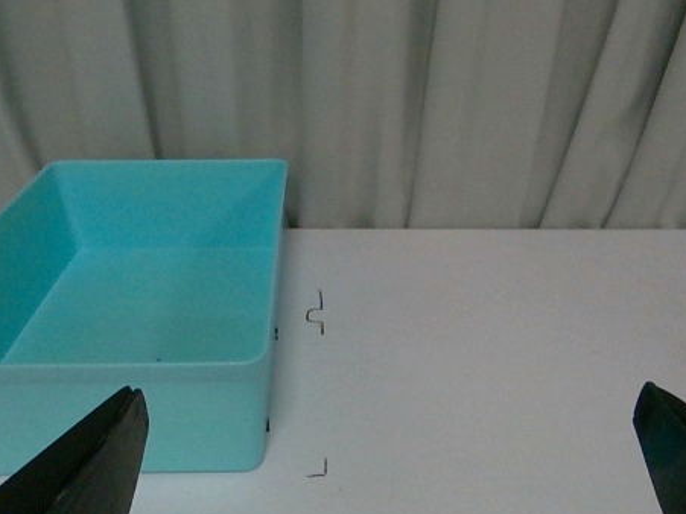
If I'm looking through this camera, how far away is the surface at x=227, y=2?
[1] 88.3 cm
[2] 52.1 cm
2
Determine whether the surface at x=479, y=301 is positioned at a distance of less than 93 cm from the camera.
[1] Yes
[2] No
1
The surface at x=425, y=177 and the surface at x=283, y=368: which one is nearer to the camera?
[1] the surface at x=425, y=177
[2] the surface at x=283, y=368
2
Estimate depth: the surface at x=516, y=53.
[1] 102.5 cm
[2] 55.8 cm
2
Depth of the surface at x=527, y=37 from the viewer?
[1] 55.0 cm
[2] 33.2 cm
1
